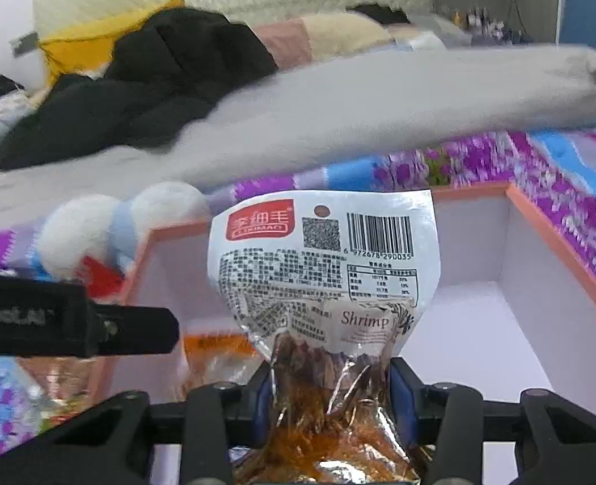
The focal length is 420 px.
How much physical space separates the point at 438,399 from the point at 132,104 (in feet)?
2.62

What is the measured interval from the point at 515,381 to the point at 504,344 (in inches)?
1.70

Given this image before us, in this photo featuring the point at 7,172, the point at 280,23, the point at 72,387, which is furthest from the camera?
the point at 280,23

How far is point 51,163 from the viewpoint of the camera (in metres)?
0.71

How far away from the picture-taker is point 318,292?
0.448 ft

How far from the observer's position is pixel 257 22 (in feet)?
5.44

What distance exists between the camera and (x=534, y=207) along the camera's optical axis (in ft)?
1.04

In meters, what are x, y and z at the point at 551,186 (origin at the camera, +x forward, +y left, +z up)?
(0.525, -0.361, 0.086)

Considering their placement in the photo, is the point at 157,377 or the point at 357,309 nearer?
the point at 357,309

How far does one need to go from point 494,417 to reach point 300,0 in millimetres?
1892

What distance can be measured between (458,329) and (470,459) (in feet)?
1.11

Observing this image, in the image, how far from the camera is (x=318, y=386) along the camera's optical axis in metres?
0.12

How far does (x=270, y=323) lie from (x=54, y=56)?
6.192 ft

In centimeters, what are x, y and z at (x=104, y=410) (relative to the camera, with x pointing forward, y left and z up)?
(7.8, 4.2, -3.5)

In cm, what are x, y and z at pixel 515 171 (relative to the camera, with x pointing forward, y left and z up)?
(57.8, -32.8, 11.2)

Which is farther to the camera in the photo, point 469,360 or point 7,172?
point 7,172

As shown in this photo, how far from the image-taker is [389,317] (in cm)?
13.1

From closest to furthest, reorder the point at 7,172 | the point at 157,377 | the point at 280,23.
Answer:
the point at 157,377 → the point at 7,172 → the point at 280,23

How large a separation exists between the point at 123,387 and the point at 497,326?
33.1cm

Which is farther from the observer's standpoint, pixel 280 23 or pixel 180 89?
pixel 280 23

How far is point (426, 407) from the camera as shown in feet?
0.29

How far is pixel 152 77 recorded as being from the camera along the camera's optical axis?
0.81 m

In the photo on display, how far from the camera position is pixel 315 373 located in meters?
0.12
